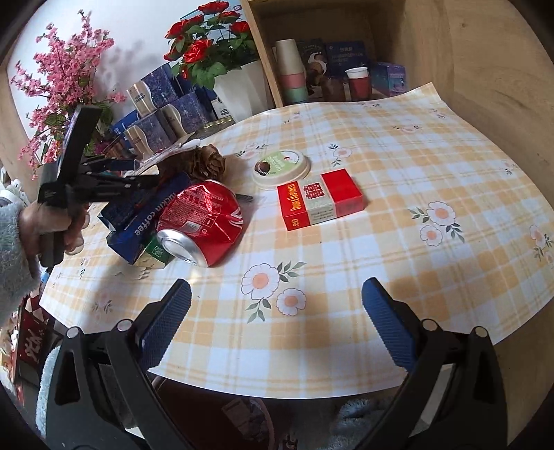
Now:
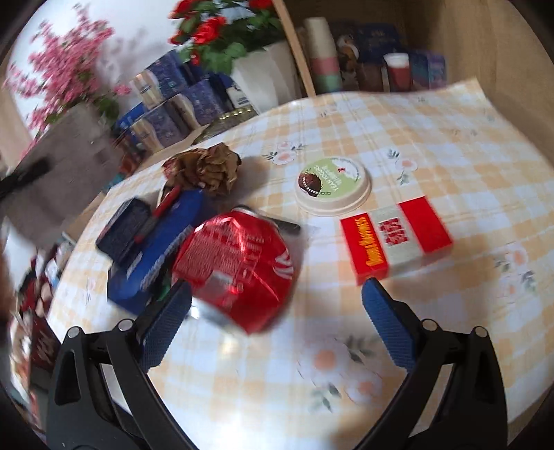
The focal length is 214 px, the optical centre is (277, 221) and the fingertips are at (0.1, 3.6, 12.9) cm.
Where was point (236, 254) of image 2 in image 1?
[204, 211]
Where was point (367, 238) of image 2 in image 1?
[293, 195]
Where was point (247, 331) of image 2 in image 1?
[208, 263]
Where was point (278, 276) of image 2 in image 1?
[232, 225]
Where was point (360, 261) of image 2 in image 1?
[287, 209]
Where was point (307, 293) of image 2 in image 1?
[252, 237]
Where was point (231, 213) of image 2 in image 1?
[202, 183]
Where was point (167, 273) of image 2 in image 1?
[155, 224]
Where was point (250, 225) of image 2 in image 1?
[215, 189]
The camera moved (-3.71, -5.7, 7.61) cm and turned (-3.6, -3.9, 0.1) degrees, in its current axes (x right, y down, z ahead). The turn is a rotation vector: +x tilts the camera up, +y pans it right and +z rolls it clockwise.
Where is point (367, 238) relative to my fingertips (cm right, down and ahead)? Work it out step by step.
Match in image 1: (293, 195)
Lens distortion: too large to triangulate
Depth by eye ≈ 15.8 cm
Right of the camera ≈ 7.1 cm
Down from the camera ≈ 1.3 cm
Offset = (right, down, depth) - fingertips = (7.1, 1.3, 15.8) - (0.1, 3.6, 12.9) = (7.0, -2.3, 2.9) cm
Is that point where the fingertips would close? no
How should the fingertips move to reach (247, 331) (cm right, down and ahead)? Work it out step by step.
Match in image 1: (208, 263)
Lens distortion: too large to triangulate
Depth by eye ≈ 14.0 cm
Right of the camera ≈ -2.2 cm
Down from the camera ≈ 8.0 cm
Offset = (right, down, depth) - fingertips = (-2.2, 8.0, 14.0) - (0.1, 3.6, 12.9) = (-2.3, 4.4, 1.1) cm
Is that point where the fingertips would close? no
